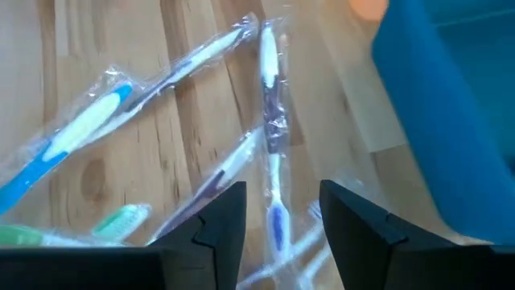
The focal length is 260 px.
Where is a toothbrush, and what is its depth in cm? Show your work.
Location: (63, 143)
Endpoints: (54, 135), (70, 153)
Size in the image = sqrt((70 - 54)**2 + (153 - 135)**2) = 24 px
True size ~ 1.6 cm
Distance = focal length * true size / size in the image = 260 * 1.6 / 24 = 17.3 cm
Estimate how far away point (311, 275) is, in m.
0.163
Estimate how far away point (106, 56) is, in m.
0.208
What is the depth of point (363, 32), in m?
0.224
